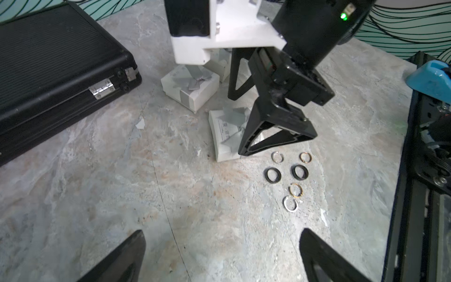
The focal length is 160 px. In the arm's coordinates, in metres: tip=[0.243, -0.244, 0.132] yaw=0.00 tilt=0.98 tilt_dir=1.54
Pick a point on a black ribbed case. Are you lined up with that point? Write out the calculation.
Black ribbed case: at (56, 68)
Where the gripper would land if lowered straight down: (217, 236)
Error right in the picture ≈ -0.243 m
Error up in the picture ≈ 0.202 m
Picture right, in the arm's axes = (cos(yaw), sin(yaw)) = (cos(0.00), sin(0.00)) = (1.000, 0.000)
Picture up, in the arm's axes = (-sin(yaw), cos(yaw)) = (0.000, 1.000)
Move = error right * picture right + error up * picture up = -0.243 * (1.000, 0.000) + 0.202 * (0.000, 1.000) = (-0.243, 0.202) m
Target = tip + move = (0.243, -0.244) + (-0.243, 0.202) = (0.000, -0.042) m
Distance to move = sqrt((-0.243)^2 + 0.202^2) = 0.316 m
Lined up (within 0.02 m)? 0.316 >= 0.02, so no
